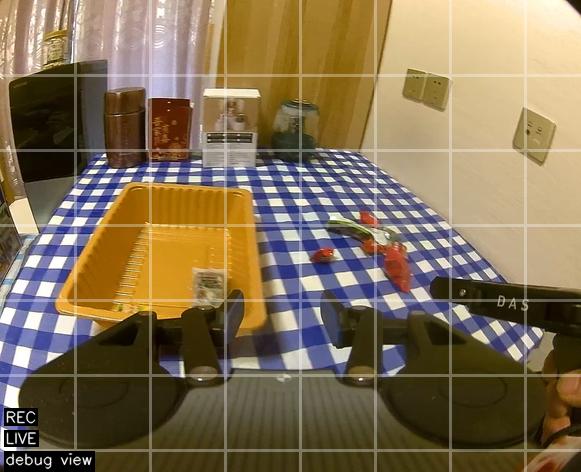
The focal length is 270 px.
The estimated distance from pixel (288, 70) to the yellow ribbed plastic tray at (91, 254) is 0.685 meters.
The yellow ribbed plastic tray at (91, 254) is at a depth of 0.259 meters.
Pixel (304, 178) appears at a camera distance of 0.657 meters.
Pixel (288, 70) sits 0.680 meters from the camera.
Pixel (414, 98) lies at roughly 0.632 meters from the camera.
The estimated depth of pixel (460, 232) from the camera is 0.544 meters.
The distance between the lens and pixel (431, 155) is 0.613 meters.
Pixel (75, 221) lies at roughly 0.389 meters from the camera.
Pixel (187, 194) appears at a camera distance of 0.421 meters.
